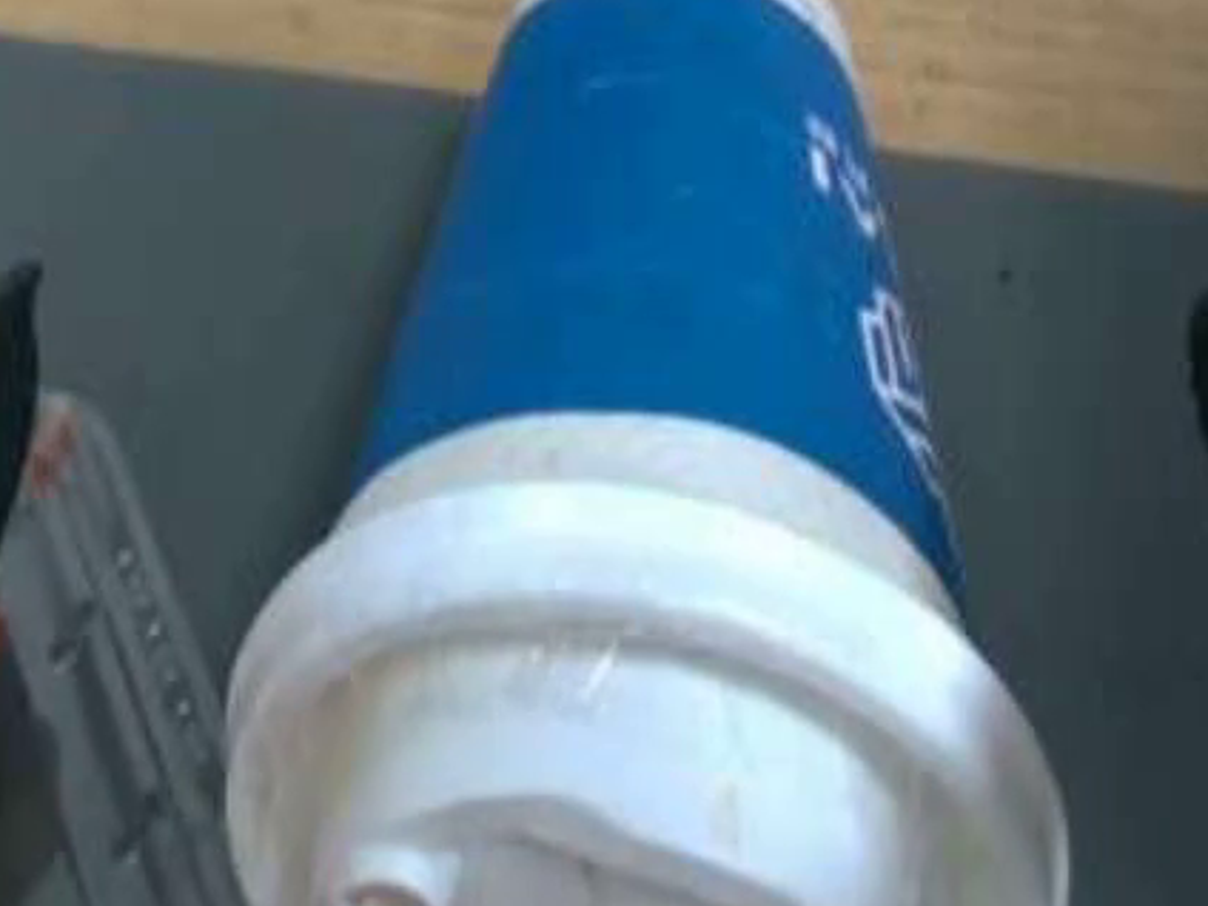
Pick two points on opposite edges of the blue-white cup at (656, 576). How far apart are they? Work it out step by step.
Real size ≈ 8.4 cm
Edge pixels: (231, 696), (944, 495)
Size in pixels = sqrt((944 - 231)^2 + (696 - 495)^2) = 741 px
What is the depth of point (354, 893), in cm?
14.6
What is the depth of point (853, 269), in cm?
18.6
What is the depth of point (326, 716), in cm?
14.4
